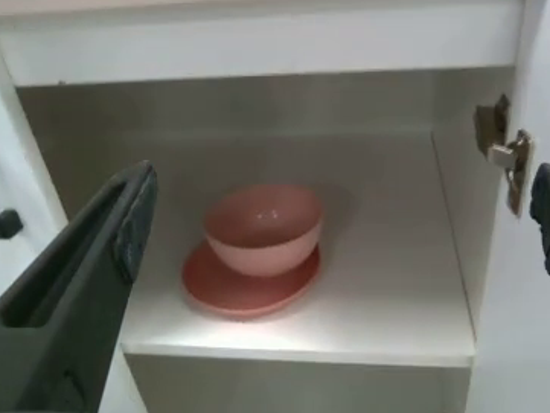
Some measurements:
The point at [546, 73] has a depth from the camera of 27.1 centimetres.
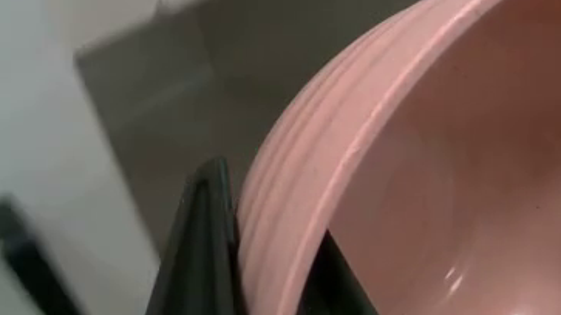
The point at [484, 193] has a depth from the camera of 17.1 centimetres.
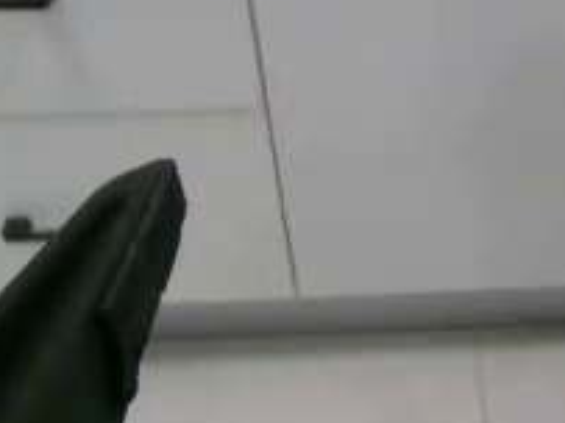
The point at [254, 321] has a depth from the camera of 96.1 centimetres.
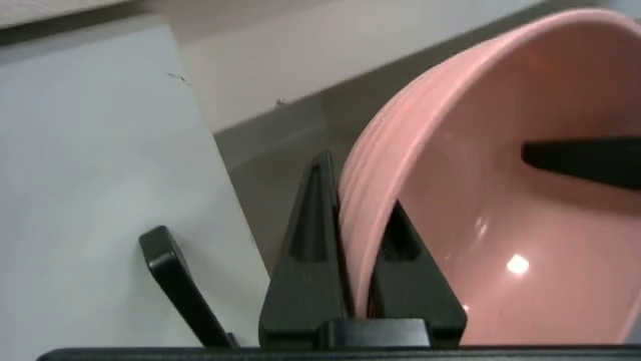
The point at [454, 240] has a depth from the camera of 17.0 centimetres.
